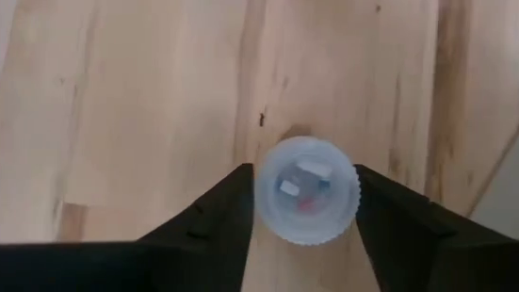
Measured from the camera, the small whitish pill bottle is 4 inches away.
